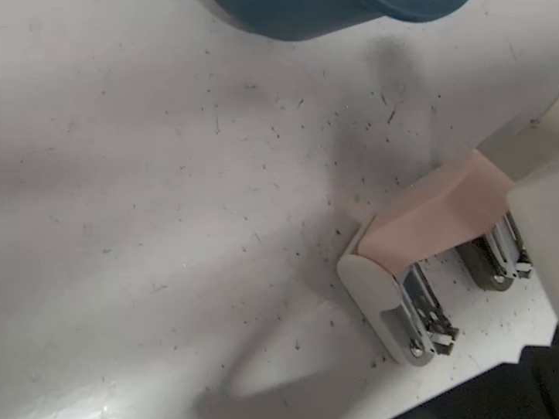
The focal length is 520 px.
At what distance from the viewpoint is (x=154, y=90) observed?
0.17 meters

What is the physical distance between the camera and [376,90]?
24.3cm

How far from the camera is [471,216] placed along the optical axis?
0.542ft

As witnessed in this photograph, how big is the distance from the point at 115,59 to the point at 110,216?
0.05 m

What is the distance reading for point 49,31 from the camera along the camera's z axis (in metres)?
0.15

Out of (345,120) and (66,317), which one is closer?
(66,317)

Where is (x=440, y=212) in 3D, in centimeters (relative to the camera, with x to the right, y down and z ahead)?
(4.6, -0.1, 16.9)

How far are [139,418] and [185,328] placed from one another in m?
0.03

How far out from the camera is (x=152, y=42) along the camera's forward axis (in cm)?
16.9

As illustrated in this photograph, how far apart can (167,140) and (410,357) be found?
0.13 metres

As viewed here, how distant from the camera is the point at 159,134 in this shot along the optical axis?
170 millimetres

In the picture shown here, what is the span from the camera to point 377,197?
24.0 centimetres

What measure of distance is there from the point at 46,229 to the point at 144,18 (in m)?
0.07

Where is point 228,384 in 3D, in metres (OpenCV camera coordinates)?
(-0.019, 0.055, 0.186)

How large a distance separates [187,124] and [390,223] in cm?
7.6

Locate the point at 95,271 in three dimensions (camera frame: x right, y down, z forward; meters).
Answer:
(-0.056, 0.017, 0.155)

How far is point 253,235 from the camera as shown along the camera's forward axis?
7.65 inches

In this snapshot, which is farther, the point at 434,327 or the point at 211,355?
the point at 434,327

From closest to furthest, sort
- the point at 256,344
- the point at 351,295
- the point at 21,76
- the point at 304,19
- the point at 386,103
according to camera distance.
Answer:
the point at 21,76 < the point at 304,19 < the point at 256,344 < the point at 351,295 < the point at 386,103

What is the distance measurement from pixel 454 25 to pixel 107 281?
0.737 ft

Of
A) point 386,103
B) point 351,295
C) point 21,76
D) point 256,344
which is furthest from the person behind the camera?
point 386,103

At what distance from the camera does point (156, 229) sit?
0.552 feet

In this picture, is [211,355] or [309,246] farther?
[309,246]
